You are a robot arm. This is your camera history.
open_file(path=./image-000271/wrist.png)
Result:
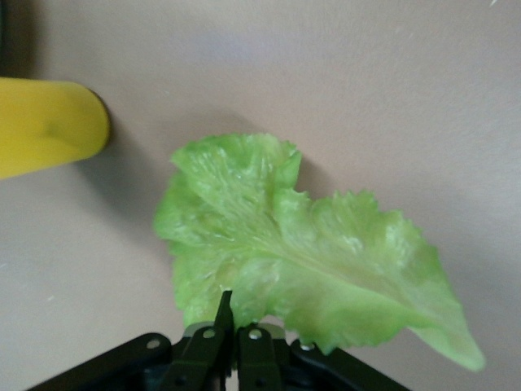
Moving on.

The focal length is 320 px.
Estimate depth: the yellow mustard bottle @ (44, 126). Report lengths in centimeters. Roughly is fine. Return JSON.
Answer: {"answer_cm": 15}
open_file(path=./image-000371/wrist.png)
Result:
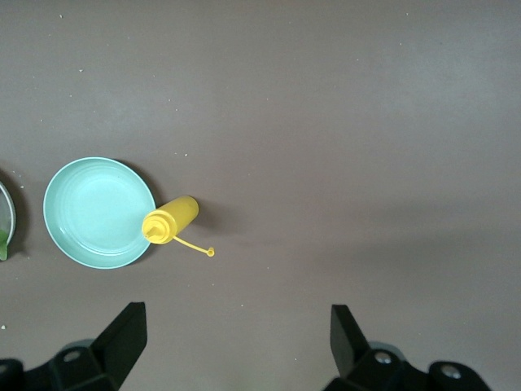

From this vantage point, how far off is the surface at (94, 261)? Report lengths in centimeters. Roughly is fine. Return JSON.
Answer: {"answer_cm": 56}
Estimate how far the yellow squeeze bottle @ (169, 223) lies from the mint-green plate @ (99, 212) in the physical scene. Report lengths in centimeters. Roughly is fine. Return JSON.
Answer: {"answer_cm": 23}
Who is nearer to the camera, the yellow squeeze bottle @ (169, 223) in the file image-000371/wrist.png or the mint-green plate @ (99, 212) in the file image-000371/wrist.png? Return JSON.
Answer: {"answer": "yellow squeeze bottle"}
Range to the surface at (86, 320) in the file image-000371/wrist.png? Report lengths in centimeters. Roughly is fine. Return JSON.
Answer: {"answer_cm": 60}
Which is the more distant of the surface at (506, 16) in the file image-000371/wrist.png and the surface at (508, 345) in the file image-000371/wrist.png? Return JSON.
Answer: {"answer": "surface at (508, 345) in the file image-000371/wrist.png"}
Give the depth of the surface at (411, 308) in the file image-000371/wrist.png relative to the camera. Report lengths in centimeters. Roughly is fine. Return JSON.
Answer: {"answer_cm": 58}
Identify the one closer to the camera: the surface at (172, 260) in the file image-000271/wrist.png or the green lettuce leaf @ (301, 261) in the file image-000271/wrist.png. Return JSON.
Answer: {"answer": "green lettuce leaf @ (301, 261) in the file image-000271/wrist.png"}
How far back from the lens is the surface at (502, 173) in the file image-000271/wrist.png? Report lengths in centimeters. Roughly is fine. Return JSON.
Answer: {"answer_cm": 17}
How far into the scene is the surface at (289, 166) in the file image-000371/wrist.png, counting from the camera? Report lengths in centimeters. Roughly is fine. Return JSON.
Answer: {"answer_cm": 54}
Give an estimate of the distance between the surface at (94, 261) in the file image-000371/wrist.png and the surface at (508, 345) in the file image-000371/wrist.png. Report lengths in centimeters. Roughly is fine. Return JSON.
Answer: {"answer_cm": 78}
